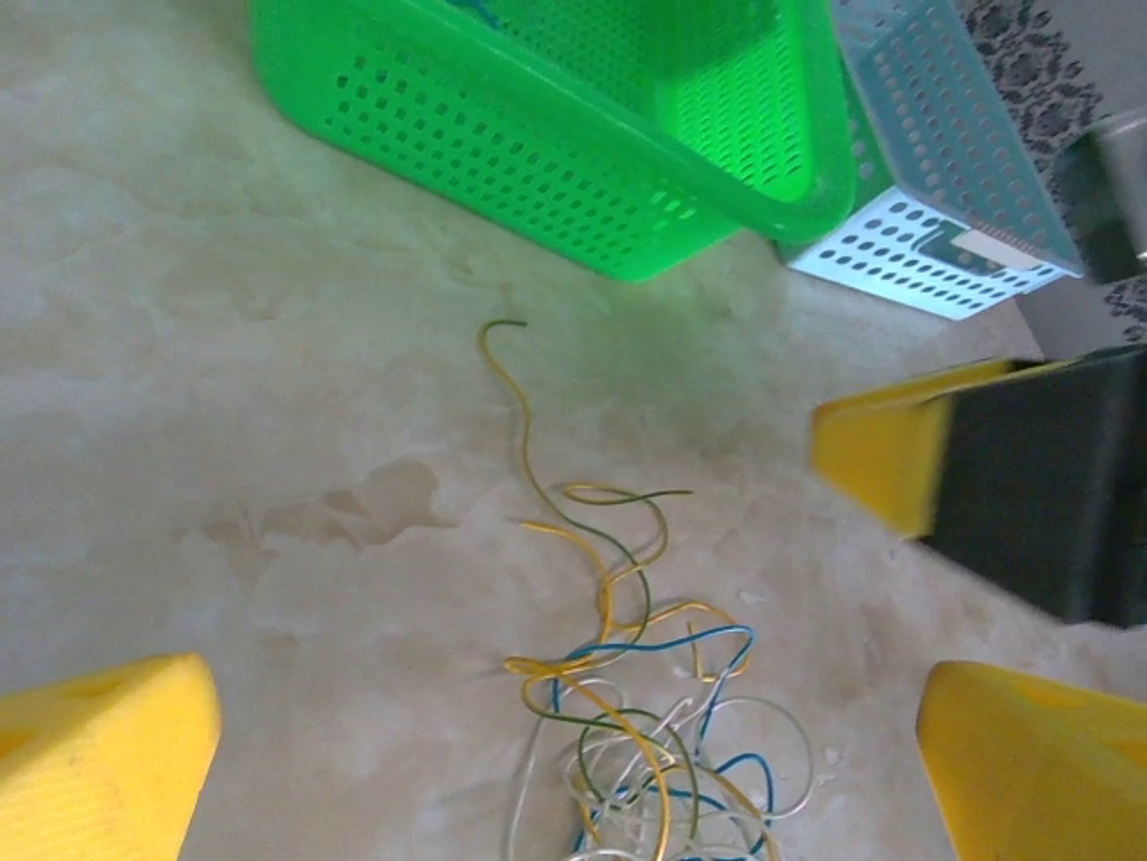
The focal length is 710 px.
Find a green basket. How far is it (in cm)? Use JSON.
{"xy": [540, 162], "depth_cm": 25.8}
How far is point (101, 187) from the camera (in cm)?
22.6
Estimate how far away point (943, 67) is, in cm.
54.6
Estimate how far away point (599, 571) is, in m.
0.27
